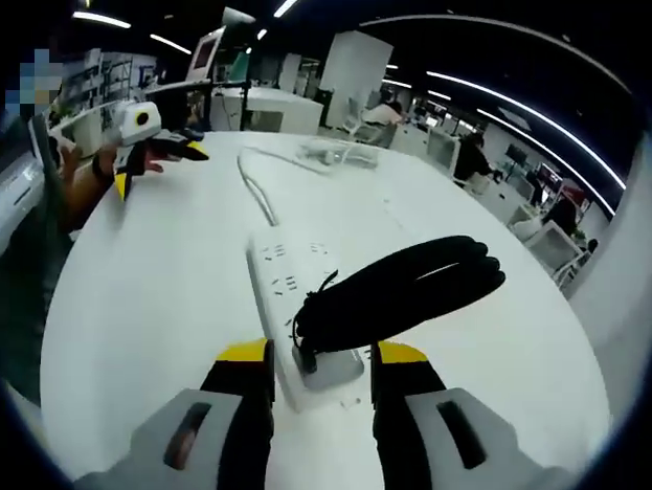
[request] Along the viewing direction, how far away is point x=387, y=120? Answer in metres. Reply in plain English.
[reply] Point x=387, y=120 lies at roughly 2.652 m from the camera.
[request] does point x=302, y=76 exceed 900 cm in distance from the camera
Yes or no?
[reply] no
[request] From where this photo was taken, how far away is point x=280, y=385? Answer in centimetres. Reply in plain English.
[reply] Point x=280, y=385 is at a depth of 16.0 cm.
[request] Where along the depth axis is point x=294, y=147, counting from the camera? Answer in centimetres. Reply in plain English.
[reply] The distance from the camera to point x=294, y=147 is 62.7 cm.
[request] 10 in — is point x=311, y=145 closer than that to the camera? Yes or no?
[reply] no
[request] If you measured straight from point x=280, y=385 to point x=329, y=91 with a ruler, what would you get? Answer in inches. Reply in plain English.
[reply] In the real scene, point x=280, y=385 and point x=329, y=91 are separated by 196.3 in, point to point.
